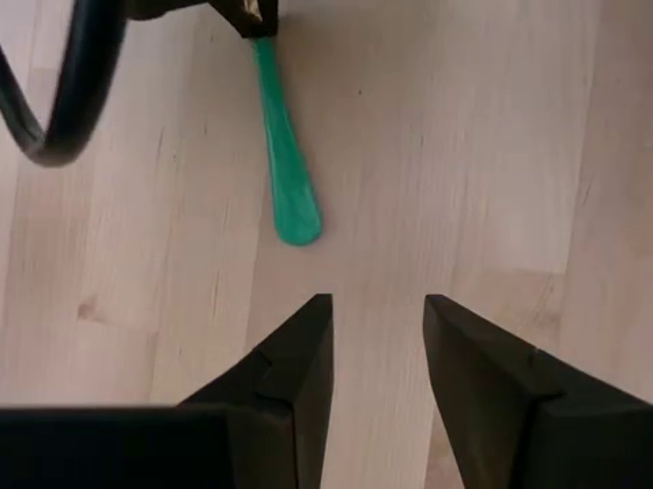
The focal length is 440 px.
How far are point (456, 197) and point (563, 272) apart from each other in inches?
2.24

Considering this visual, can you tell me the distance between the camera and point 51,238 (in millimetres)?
241

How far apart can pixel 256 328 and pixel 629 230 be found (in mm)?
174

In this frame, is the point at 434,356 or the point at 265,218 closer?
the point at 434,356

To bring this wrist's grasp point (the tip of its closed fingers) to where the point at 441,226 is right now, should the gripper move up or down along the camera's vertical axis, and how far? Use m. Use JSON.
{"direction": "up", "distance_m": 0.026}

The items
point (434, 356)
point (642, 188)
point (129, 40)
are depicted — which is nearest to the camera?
point (434, 356)

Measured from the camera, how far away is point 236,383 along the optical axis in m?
0.06

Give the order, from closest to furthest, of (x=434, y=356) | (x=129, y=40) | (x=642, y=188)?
(x=434, y=356)
(x=642, y=188)
(x=129, y=40)

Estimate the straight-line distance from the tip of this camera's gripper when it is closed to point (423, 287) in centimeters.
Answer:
9.9

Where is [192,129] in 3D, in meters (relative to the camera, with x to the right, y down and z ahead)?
(-0.067, -0.058, 0.224)

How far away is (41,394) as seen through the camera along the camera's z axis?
0.804ft

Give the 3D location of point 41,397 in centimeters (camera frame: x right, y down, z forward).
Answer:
(-15.7, 8.4, 24.5)

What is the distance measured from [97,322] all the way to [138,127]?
4.16 inches

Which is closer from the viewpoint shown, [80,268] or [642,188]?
[642,188]

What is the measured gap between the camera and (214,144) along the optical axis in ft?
0.73

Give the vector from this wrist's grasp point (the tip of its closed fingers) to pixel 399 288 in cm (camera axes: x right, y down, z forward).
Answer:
(2.1, 0.2, 9.6)

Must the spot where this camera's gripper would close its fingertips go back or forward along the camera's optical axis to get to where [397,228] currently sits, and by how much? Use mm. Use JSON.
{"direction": "forward", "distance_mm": 96}

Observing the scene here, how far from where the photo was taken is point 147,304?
9.06 inches

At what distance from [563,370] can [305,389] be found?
3.9 cm

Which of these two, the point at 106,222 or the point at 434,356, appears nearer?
the point at 434,356

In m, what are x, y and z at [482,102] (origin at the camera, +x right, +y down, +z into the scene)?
(0.071, -0.064, 0.197)

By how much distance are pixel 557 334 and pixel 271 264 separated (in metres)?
0.13

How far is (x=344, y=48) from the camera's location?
0.685ft

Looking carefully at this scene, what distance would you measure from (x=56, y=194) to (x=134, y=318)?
8.0cm

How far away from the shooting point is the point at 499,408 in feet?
0.22

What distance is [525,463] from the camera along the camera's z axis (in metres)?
0.06

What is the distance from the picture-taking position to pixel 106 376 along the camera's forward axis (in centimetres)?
23.6
